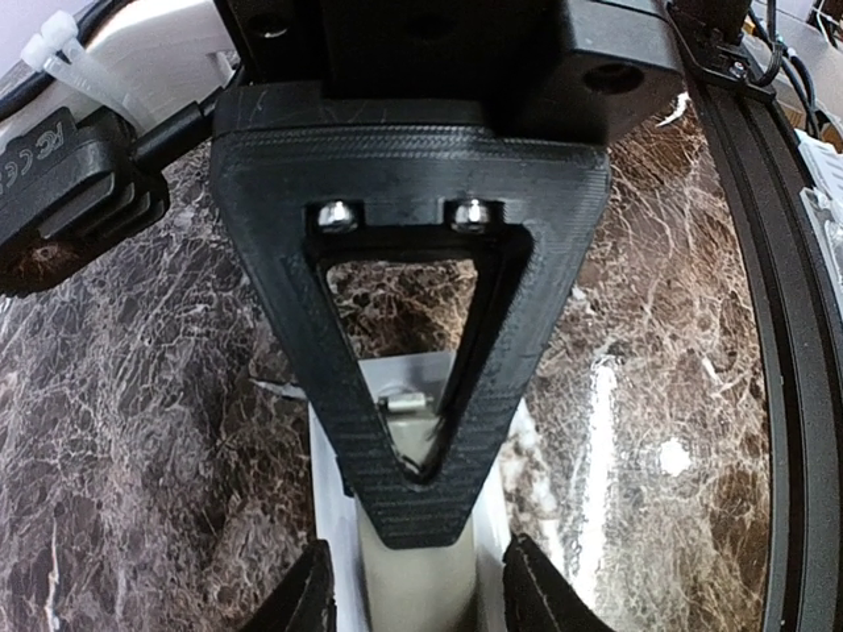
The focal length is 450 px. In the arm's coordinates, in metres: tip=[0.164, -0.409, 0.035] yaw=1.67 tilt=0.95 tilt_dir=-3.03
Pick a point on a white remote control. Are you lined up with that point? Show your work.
White remote control: at (419, 569)
Spot straight below the gripper: (421, 557)
Gap right in the picture ≈ 0.000 m
Gap up in the picture ≈ -0.003 m
Picture right, in the arm's axes = (cos(yaw), sin(yaw)) = (cos(1.67), sin(1.67)) = (-0.099, 0.995)
Picture up, in the arm's axes = (-sin(yaw), cos(yaw)) = (-0.995, -0.099)
Move = gap right × picture right + gap up × picture up = 0.000 × (-0.099, 0.995) + (-0.003) × (-0.995, -0.099) = (0.003, 0.000) m
Goal = tip + move = (0.164, -0.409) + (0.003, 0.000) = (0.167, -0.409) m
Length of the move = √(0.003² + 0.000²) = 0.003 m
Lined up (within 0.02 m)? 0.003 < 0.02, so yes
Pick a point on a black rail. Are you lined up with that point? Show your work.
Black rail: at (777, 329)
Spot straight below the gripper: (421, 557)
Gap right in the picture ≈ 0.147 m
Gap up in the picture ≈ 0.067 m
Picture right, in the arm's axes = (cos(yaw), sin(yaw)) = (cos(1.67), sin(1.67)) = (-0.099, 0.995)
Picture up, in the arm's axes = (-sin(yaw), cos(yaw)) = (-0.995, -0.099)
Move = gap right × picture right + gap up × picture up = 0.147 × (-0.099, 0.995) + 0.067 × (-0.995, -0.099) = (-0.081, 0.140) m
Goal = tip + move = (0.164, -0.409) + (-0.081, 0.140) = (0.083, -0.269) m
Length of the move = √((-0.081)² + 0.140²) = 0.162 m
Lined up (within 0.02 m)? 0.162 ≥ 0.02, so no
